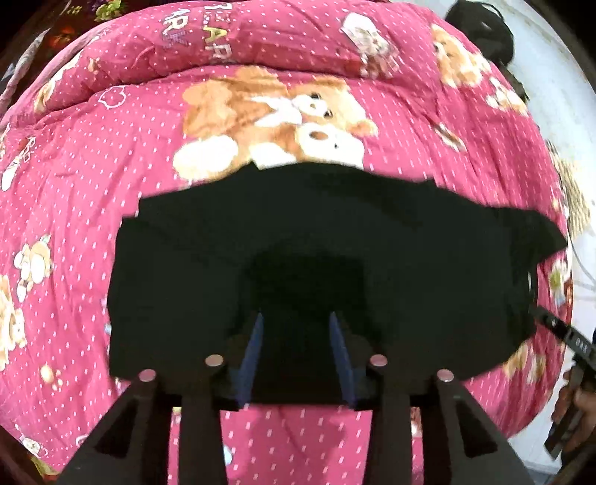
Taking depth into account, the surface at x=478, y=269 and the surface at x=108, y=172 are 0.450 metres apart.
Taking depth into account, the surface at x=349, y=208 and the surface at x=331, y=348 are 0.126 metres apart.
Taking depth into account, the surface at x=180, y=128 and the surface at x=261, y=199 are 0.137 metres apart.
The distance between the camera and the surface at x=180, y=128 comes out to 0.207 metres.
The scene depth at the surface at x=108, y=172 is 0.179 metres.
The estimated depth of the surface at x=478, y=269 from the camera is 0.217 metres.
